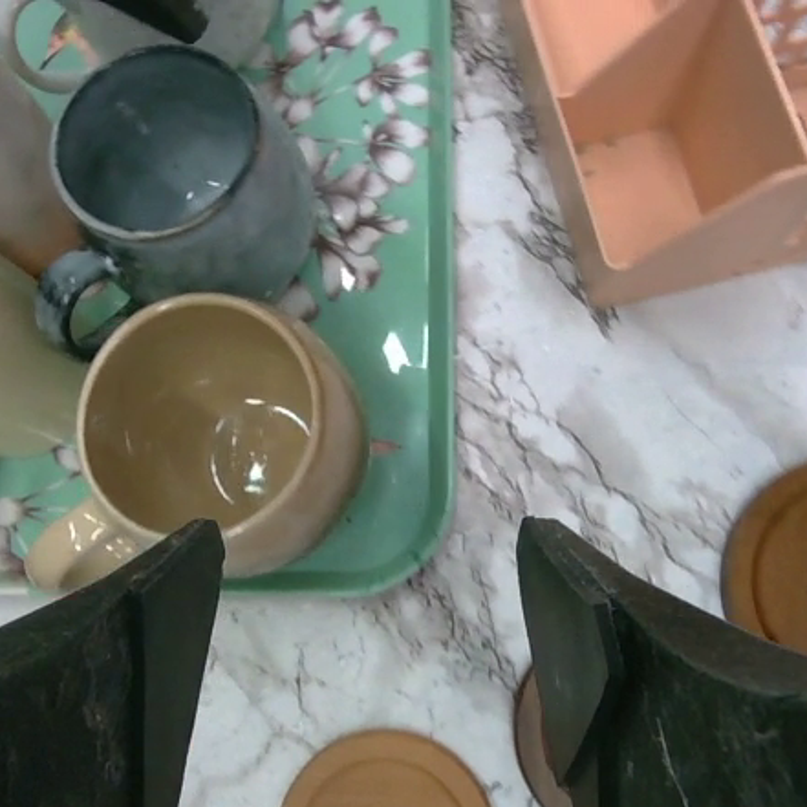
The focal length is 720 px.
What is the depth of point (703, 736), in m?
0.063
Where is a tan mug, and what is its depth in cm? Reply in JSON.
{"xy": [218, 410], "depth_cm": 31.3}
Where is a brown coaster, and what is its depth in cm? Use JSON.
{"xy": [385, 804], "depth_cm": 28.8}
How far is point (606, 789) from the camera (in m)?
0.091
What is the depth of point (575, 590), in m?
0.103
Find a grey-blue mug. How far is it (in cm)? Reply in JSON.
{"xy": [182, 174], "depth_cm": 32.2}
